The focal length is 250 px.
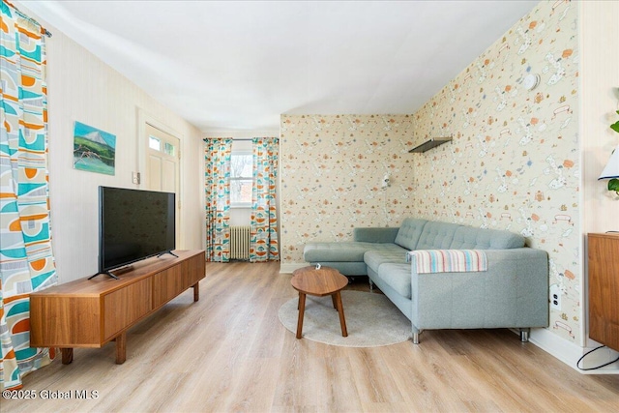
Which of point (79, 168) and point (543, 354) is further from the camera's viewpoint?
point (79, 168)

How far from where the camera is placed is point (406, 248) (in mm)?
3434

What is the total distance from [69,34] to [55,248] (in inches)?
69.9

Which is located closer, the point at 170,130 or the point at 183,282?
the point at 183,282

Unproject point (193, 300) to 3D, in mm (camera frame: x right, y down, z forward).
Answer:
(-1331, 1080, 2822)

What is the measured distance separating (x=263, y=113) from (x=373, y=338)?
11.2ft

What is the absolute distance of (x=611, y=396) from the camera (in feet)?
4.46

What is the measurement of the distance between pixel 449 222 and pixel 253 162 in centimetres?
351

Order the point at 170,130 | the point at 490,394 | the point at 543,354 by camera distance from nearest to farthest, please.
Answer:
the point at 490,394
the point at 543,354
the point at 170,130

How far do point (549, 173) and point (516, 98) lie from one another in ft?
2.33

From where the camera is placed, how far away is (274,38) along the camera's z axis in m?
2.10

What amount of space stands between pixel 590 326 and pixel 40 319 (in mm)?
3448

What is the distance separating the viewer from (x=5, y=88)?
5.00 ft

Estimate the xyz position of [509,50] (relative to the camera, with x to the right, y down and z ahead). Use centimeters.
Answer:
(170, -133, 209)

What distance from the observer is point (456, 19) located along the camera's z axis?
192cm

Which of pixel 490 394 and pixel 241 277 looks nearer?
pixel 490 394

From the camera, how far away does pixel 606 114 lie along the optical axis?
1.58 meters

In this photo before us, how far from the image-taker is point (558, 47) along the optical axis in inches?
66.4

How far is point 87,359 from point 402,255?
3048 mm

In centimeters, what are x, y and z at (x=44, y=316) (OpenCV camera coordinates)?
(-166, 69, 154)

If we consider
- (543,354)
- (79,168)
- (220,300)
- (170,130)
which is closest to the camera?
(543,354)

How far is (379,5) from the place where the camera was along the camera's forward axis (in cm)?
176

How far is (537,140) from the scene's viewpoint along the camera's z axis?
72.7 inches
